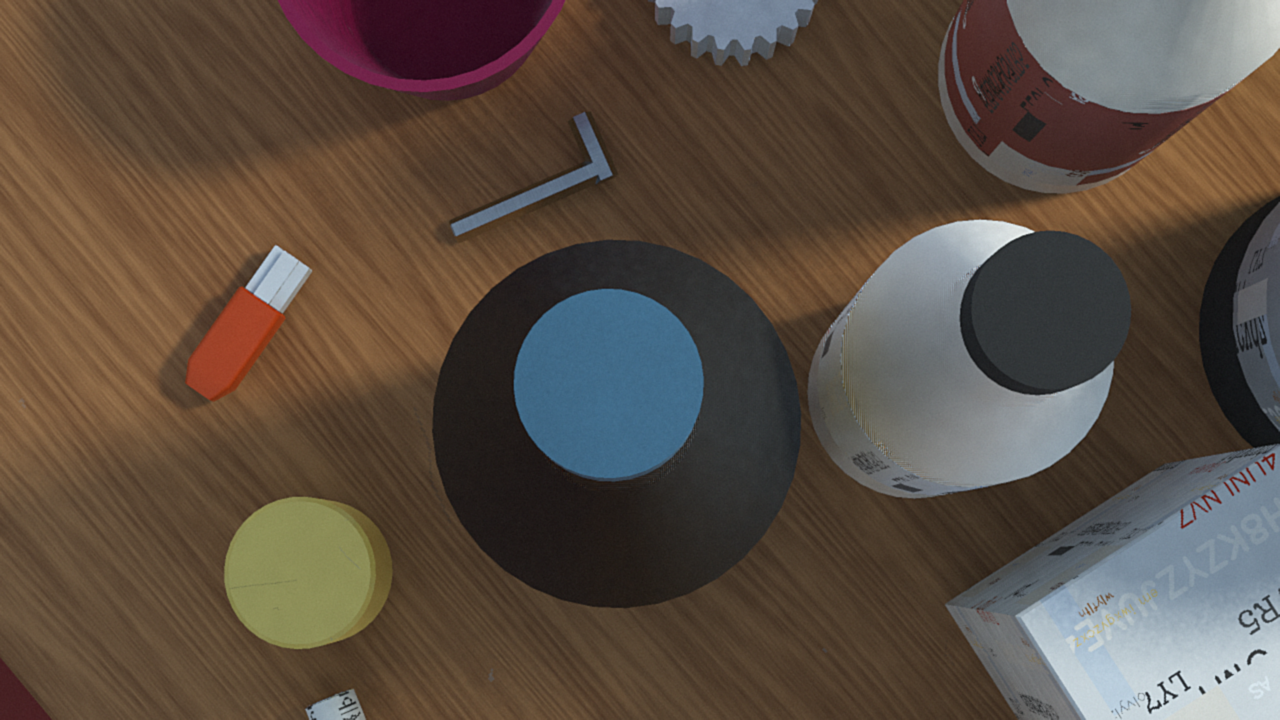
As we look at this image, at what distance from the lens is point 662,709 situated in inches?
26.56

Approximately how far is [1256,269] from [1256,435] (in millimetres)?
61

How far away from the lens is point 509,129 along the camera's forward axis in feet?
2.26

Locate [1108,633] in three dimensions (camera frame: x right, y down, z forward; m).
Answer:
(0.106, 0.062, 0.546)

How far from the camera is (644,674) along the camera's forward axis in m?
0.68

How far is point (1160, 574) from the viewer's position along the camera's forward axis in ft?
1.80

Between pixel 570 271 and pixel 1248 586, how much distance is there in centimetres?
18.0

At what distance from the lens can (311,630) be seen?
63.2cm

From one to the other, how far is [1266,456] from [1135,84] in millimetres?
90

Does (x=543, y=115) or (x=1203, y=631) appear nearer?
(x=1203, y=631)

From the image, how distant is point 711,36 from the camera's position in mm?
669

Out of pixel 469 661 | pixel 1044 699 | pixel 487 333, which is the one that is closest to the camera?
pixel 487 333

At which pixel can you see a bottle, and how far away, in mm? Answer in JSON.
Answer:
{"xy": [969, 359], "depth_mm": 473}

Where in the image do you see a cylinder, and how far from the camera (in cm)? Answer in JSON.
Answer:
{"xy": [307, 572], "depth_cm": 63.3}

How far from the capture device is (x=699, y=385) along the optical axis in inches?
14.96

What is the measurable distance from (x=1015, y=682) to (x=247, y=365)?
8.99 inches

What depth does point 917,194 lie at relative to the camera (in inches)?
27.01

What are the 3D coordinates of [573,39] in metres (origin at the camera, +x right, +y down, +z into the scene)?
(-0.019, -0.092, 0.690)

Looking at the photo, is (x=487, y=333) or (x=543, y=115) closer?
(x=487, y=333)
